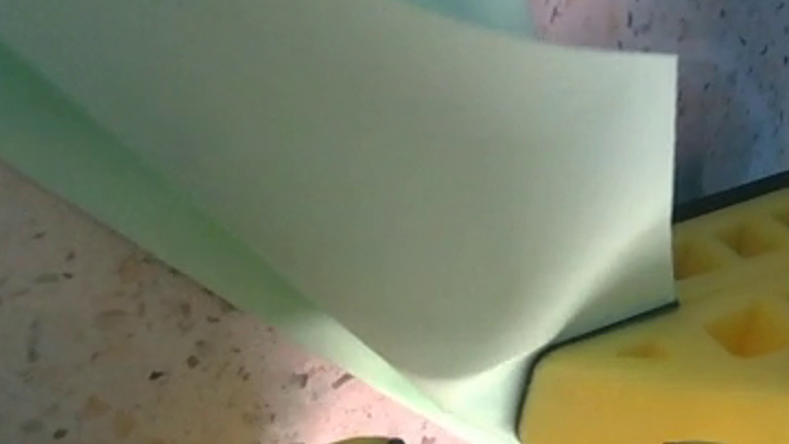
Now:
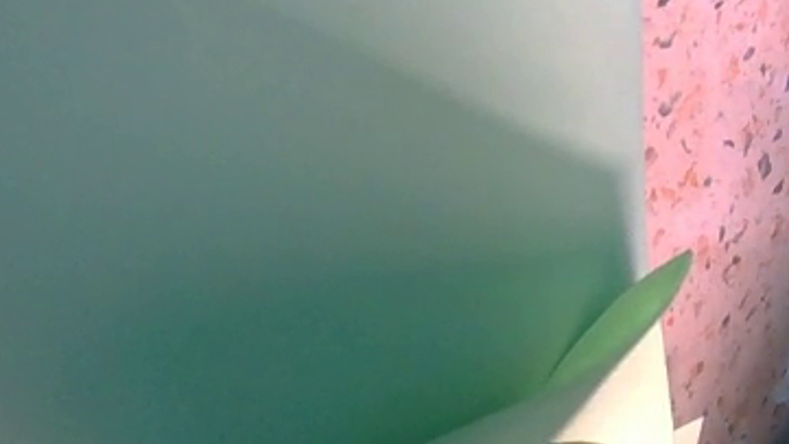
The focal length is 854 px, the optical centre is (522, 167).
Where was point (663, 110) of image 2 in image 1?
out of view
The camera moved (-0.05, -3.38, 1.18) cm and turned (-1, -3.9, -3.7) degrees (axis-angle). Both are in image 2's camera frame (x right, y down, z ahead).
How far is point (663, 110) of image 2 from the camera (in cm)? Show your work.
Same point in image 1: out of view, so can't triangulate
Estimated depth ≈ 10.0 cm
